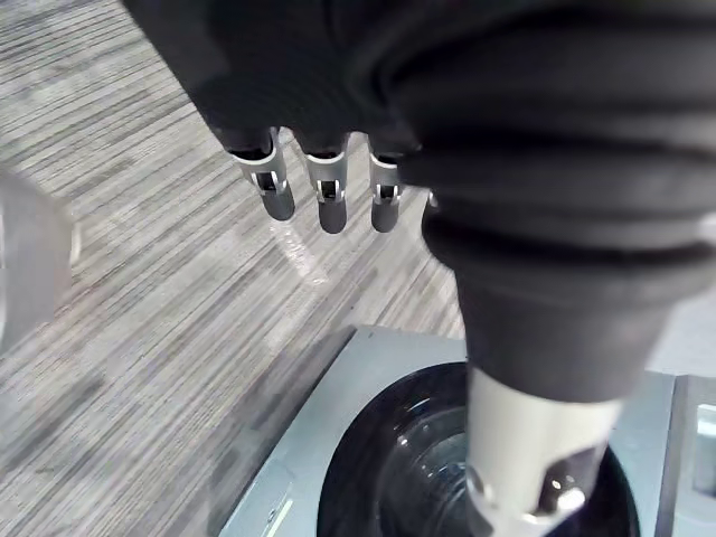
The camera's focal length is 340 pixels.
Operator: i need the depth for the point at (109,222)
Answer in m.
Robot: Approximately 0.491 metres.
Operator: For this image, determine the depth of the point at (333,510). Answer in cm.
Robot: About 51.6 centimetres from the camera.
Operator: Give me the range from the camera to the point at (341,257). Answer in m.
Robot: Close to 0.826 metres.
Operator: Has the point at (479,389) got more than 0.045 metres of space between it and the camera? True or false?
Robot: true
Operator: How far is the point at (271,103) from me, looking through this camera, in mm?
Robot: The point at (271,103) sits about 80 millimetres away.
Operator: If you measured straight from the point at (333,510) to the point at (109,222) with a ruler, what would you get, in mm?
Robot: About 544 millimetres apart.
